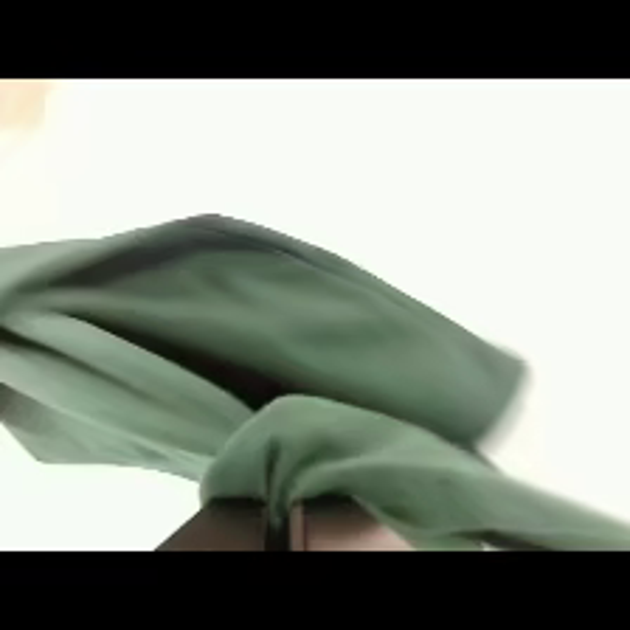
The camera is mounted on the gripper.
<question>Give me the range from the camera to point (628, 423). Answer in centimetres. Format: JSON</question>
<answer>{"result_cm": 39.5}</answer>
